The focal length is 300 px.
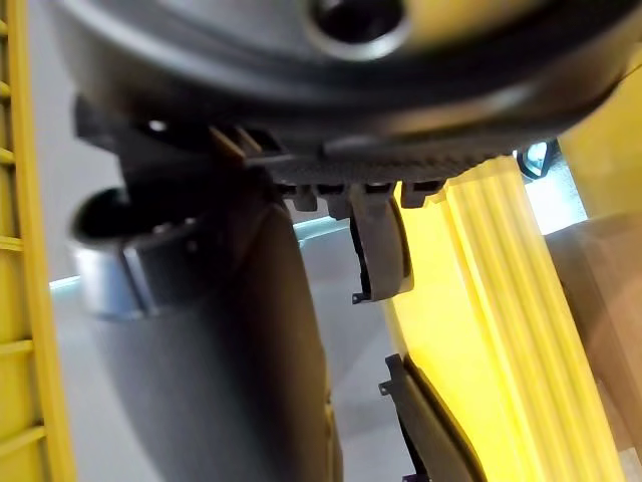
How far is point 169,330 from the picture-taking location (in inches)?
1.86

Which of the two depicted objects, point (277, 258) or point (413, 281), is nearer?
point (277, 258)

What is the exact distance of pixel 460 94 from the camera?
50 mm

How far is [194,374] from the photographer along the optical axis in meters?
0.049

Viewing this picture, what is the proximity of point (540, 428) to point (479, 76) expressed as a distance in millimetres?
180

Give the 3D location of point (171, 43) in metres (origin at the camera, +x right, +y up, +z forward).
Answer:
(-0.022, 0.029, 0.043)

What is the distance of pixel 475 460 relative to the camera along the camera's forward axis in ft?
0.754

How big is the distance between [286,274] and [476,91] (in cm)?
4.7

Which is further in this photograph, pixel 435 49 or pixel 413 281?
pixel 413 281

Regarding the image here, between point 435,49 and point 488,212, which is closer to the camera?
point 435,49

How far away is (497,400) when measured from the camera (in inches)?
7.18

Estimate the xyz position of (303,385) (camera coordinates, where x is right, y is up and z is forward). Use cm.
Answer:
(-0.5, -2.7, 6.0)

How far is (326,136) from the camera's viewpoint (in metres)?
0.054

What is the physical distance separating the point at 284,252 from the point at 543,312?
0.159 m

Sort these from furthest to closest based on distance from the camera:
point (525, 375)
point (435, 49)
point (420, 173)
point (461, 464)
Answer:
1. point (461, 464)
2. point (525, 375)
3. point (420, 173)
4. point (435, 49)

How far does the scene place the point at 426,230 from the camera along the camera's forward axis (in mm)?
202

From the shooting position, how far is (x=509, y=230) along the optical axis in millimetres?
163

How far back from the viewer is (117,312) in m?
0.047

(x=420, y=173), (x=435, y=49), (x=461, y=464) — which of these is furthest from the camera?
(x=461, y=464)

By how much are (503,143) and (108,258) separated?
0.072 metres

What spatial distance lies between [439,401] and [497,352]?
0.403 feet

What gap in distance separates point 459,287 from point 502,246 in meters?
0.036

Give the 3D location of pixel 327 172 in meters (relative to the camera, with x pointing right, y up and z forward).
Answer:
(0.000, 0.017, 0.071)
